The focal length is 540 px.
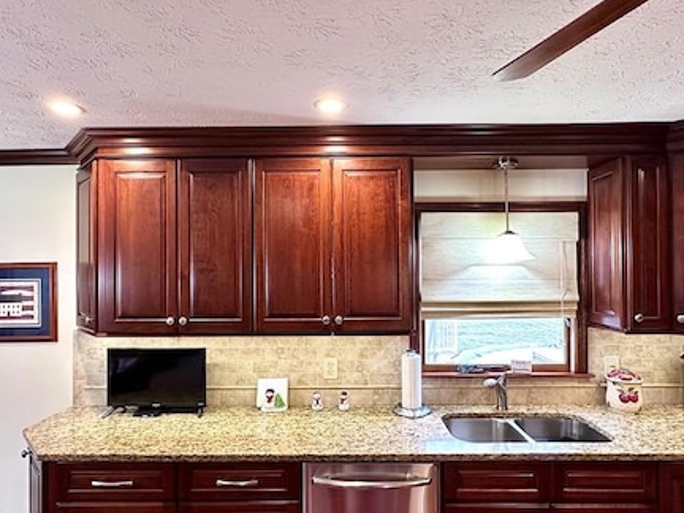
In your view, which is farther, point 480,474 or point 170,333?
point 170,333

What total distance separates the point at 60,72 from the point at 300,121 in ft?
3.41

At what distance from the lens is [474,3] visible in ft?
5.09

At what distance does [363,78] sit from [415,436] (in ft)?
5.22

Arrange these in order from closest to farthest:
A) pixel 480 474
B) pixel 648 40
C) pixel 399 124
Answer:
1. pixel 648 40
2. pixel 480 474
3. pixel 399 124

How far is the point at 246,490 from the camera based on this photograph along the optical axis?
91.6 inches

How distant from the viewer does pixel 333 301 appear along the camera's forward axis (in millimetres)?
2774

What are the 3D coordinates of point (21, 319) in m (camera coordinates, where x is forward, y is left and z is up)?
(3.23, 1.90, -0.37)

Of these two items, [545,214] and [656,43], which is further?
[545,214]

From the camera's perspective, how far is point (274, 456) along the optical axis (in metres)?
2.29

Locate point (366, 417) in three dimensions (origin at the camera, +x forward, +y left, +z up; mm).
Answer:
(2840, -129, -846)

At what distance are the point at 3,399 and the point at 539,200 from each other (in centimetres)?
337

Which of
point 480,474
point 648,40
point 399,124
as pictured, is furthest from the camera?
point 399,124

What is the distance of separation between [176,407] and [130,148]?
139cm

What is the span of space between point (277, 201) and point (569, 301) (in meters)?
1.78

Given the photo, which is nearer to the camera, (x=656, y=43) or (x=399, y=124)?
(x=656, y=43)

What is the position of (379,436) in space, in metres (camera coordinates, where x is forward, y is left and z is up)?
(2.50, -0.17, -0.83)

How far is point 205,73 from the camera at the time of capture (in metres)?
2.05

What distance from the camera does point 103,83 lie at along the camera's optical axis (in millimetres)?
2155

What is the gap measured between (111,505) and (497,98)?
7.95 ft

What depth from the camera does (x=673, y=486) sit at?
88.8 inches

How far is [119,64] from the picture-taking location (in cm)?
196

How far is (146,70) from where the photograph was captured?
2.02 m
